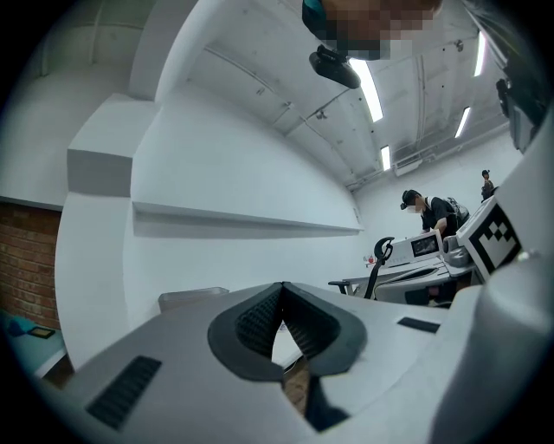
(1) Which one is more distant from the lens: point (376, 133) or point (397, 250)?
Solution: point (376, 133)
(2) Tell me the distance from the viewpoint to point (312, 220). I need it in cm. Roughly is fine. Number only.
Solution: 167
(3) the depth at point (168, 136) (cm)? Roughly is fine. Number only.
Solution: 67
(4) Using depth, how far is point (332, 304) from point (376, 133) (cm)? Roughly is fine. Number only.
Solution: 374
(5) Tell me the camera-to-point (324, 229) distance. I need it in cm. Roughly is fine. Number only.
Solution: 217
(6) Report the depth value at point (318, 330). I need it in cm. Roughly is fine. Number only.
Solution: 6
